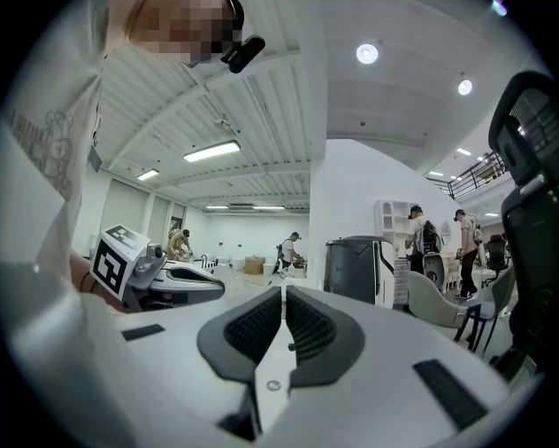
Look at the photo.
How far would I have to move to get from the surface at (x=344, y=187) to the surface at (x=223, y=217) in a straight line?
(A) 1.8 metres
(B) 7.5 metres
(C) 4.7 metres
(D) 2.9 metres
(C) 4.7 metres
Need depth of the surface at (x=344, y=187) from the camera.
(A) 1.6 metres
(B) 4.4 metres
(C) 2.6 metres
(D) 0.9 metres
(C) 2.6 metres
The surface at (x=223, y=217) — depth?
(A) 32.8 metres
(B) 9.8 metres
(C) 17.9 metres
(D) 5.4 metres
(D) 5.4 metres
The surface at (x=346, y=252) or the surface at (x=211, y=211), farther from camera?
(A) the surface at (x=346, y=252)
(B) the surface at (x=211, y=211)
(B) the surface at (x=211, y=211)
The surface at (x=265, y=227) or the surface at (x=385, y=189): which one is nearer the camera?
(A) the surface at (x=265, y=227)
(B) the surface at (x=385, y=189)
(B) the surface at (x=385, y=189)
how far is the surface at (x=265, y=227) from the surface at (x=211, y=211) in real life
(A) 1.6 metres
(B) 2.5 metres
(B) 2.5 metres
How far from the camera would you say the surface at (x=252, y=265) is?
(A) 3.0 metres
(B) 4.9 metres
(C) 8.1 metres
(B) 4.9 metres
